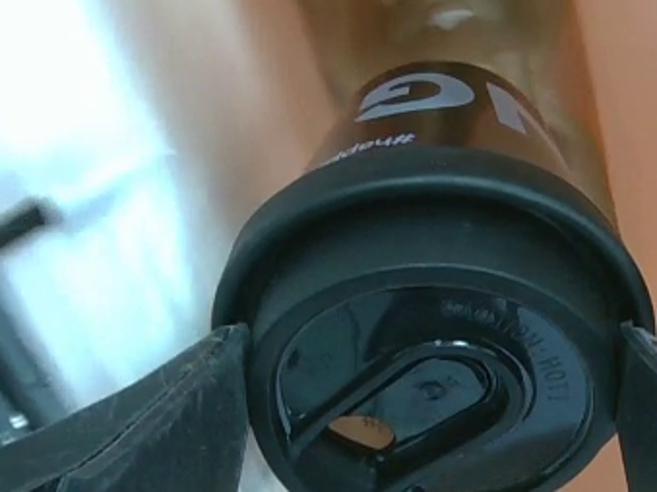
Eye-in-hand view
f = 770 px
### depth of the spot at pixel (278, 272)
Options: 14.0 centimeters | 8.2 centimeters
14.0 centimeters

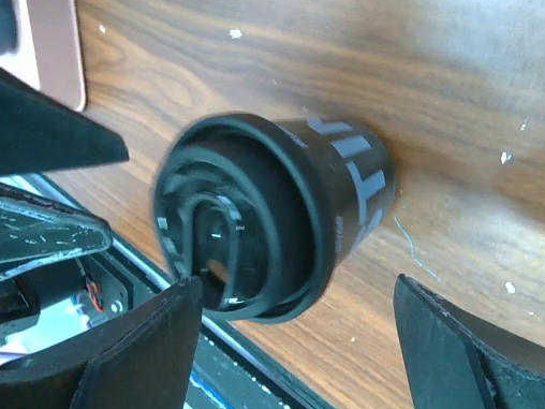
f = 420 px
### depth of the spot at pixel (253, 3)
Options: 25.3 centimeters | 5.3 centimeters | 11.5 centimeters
25.3 centimeters

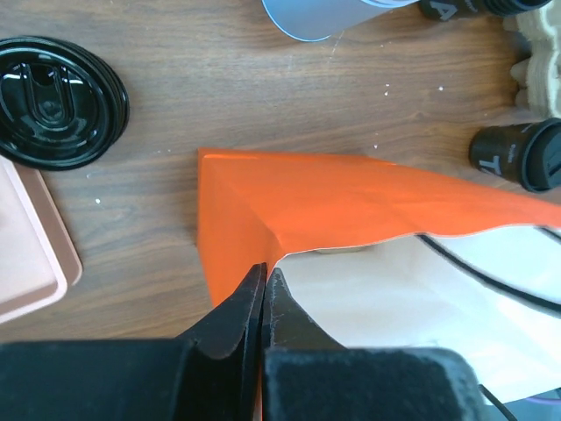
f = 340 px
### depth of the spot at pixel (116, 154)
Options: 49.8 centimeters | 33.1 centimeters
33.1 centimeters

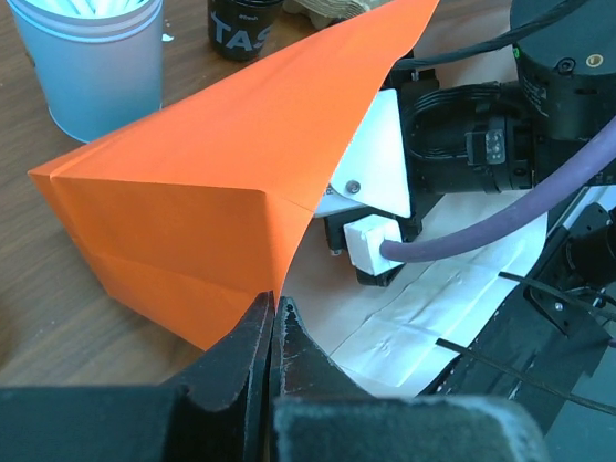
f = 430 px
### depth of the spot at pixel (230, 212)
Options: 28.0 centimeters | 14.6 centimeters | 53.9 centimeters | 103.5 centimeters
14.6 centimeters

